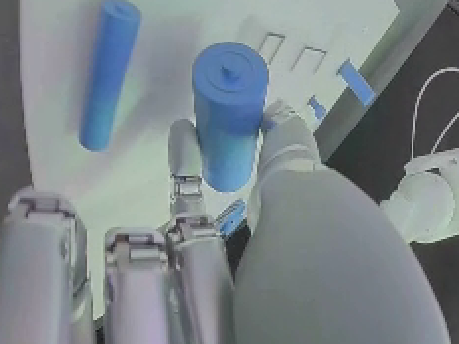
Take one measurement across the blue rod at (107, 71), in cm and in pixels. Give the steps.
Actual span: about 5.0 cm
Opposite edges: (89, 151), (124, 0)
Span in pixels = sqrt((124 - 89)^2 + (151 - 0)^2) = 155 px
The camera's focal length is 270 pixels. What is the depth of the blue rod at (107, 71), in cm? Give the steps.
Depth = focal length * actual span / span in pixels = 270 * 5.0 / 155 = 8.7 cm
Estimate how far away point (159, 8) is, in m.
0.094
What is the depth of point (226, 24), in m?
0.125
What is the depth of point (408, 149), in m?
0.653
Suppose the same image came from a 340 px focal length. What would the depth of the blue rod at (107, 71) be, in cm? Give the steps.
Depth = focal length * actual span / span in pixels = 340 * 5.0 / 155 = 11.0 cm
